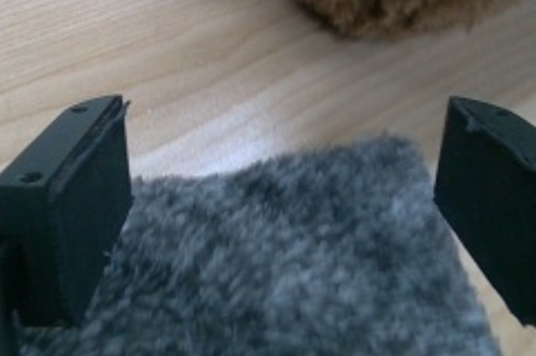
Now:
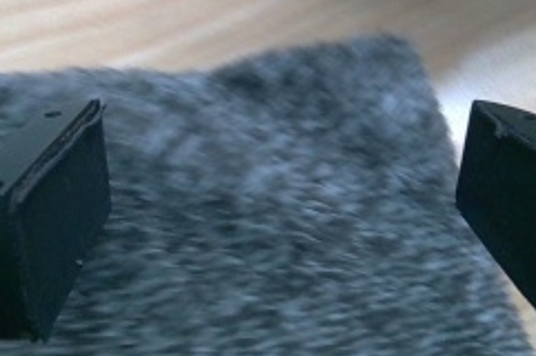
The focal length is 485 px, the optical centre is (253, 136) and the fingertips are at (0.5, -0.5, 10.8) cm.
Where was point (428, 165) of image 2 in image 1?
[434, 266]
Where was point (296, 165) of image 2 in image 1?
[316, 272]
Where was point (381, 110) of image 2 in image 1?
[391, 215]
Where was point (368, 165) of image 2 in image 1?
[380, 268]
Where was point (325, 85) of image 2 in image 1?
[338, 191]
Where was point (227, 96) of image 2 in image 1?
[248, 203]
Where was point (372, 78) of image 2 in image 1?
[380, 183]
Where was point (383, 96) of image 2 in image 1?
[392, 202]
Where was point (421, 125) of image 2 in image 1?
[427, 228]
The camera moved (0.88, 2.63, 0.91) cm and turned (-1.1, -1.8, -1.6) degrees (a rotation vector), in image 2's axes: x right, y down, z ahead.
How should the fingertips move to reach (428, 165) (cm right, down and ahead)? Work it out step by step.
In image 1: (434, 266)
Lens distortion: small
Corrected for the turn = (434, 266) rotated by (1.1, 1.8, 1.6) degrees = (447, 263)
Parallax in y = 263 − 165 = 98 px
Pixels from centre = 263 − 136 = 127 px
Depth = (focal length × move down − pixels from centre × move ahead) ÷ parallax = (485 × 2.63 − 127 × 0.91) ÷ 98 = (1275.55 − 115.57) ÷ 98 = 1159.98 ÷ 98 = 11.8 cm
Right of the camera = (x − centre x) × depth ÷ focal length = (428 − 253) × 11.8 ÷ 485 = 4.3 cm
Down from the camera = (y − centre y) × depth ÷ focal length = (165 − 136) × 11.8 ÷ 485 = 0.7 cm
From the fingertips = (right, down, depth) − fingertips = (4.3, 0.7, 11.8) − (0.5, -0.5, 10.8) = (3.8, 1.2, 1.0) cm
Is that point where the fingertips would close? maybe
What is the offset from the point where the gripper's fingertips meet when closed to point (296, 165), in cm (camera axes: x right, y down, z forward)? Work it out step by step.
In image 1: (316, 272)
Lens distortion: small
Corrected for the turn = (316, 272) rotated by (1.1, 1.8, 1.6) degrees = (327, 265)
Parallax in y = 265 − 165 = 100 px
Pixels from centre = 265 − 136 = 129 px
Depth = (focal length × move down − pixels from centre × move ahead) ÷ parallax = (485 × 2.63 − 129 × 0.91) ÷ 100 = (1275.55 − 117.39) ÷ 100 = 1158.16 ÷ 100 = 11.6 cm
Right of the camera = (x − centre x) × depth ÷ focal length = (296 − 253) × 11.6 ÷ 485 = 1.0 cm
Down from the camera = (y − centre y) × depth ÷ focal length = (165 − 136) × 11.6 ÷ 485 = 0.7 cm
From the fingertips = (right, down, depth) − fingertips = (1.0, 0.7, 11.6) − (0.5, -0.5, 10.8) = (0.5, 1.2, 0.8) cm
Is that point where the fingertips would close? maybe
